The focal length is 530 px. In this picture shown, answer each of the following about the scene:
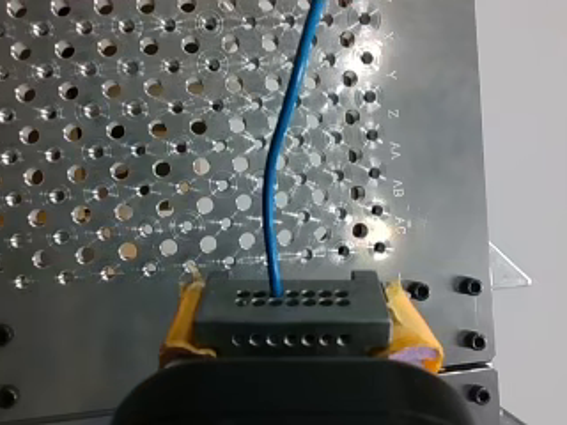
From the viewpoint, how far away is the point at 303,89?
0.911 ft

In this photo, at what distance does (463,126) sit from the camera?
0.29m

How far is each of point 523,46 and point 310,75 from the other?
0.421ft

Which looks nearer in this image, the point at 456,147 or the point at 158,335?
the point at 158,335

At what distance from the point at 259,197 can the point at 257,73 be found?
63 millimetres

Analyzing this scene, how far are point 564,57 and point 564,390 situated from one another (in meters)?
0.20

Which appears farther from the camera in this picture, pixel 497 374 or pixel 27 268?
pixel 497 374

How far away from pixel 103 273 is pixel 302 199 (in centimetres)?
10.6

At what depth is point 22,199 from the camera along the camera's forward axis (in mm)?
258

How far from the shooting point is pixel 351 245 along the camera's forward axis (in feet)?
0.92

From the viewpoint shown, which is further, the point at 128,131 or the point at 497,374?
the point at 497,374

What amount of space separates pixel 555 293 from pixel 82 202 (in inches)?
10.74

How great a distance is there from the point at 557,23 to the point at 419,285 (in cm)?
17.3

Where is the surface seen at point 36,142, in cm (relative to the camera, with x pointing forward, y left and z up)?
(25.9, 11.9, 3.4)

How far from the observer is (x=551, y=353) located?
322mm

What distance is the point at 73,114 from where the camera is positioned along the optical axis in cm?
26.1

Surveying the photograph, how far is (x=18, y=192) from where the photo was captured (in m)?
0.26

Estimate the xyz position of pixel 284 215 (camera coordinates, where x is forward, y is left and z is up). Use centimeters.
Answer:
(27.6, 0.0, -0.1)

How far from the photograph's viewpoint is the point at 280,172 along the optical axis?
0.28 m

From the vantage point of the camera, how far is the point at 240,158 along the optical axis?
274 mm

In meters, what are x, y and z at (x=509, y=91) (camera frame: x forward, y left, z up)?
(0.309, -0.129, 0.069)
